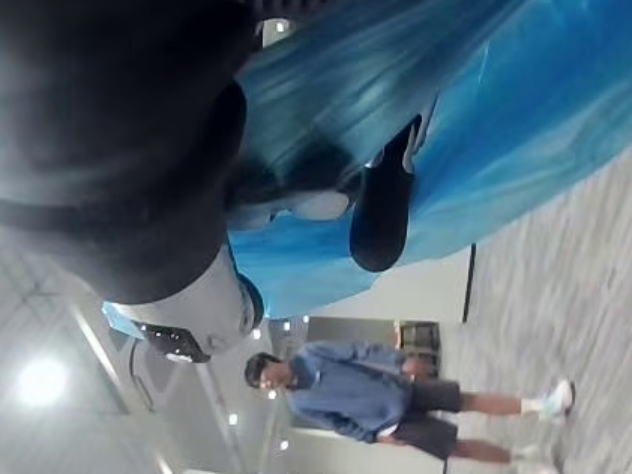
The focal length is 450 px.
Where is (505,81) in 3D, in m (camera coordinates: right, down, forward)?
(0.056, -0.047, 0.147)

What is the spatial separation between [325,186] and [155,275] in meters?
0.050

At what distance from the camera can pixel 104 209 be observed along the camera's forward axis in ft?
0.225

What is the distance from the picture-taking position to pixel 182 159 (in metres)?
0.068

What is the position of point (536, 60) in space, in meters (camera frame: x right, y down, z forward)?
(0.063, -0.051, 0.142)

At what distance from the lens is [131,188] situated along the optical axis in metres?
0.066

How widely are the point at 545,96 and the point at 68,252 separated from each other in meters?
0.141

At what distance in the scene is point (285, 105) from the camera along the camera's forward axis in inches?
3.86

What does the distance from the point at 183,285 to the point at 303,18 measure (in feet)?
0.201

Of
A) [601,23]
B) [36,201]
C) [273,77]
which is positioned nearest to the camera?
[36,201]

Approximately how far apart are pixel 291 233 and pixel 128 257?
10.7 cm

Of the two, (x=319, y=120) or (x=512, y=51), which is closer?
(x=319, y=120)

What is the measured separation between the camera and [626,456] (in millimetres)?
1710

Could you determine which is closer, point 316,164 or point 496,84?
point 316,164

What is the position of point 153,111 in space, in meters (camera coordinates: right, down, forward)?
(-0.021, -0.016, 0.057)

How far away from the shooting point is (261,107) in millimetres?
97

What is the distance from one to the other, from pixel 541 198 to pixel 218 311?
5.02 inches

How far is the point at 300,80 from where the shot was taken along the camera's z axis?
0.094 meters

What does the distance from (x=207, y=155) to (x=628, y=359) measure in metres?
2.000

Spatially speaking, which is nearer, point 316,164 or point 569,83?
point 316,164

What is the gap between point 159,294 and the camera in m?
0.101

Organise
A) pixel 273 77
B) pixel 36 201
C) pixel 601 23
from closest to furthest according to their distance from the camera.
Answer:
pixel 36 201, pixel 273 77, pixel 601 23

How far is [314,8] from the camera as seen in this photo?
0.237ft
